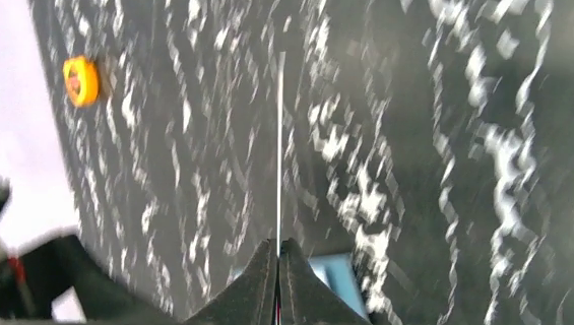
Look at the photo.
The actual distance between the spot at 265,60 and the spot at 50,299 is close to 10.0 inches.
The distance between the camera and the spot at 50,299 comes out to 12.8 inches.
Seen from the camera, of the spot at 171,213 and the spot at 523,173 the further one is the spot at 171,213.
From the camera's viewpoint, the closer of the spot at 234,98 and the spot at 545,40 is the spot at 545,40.
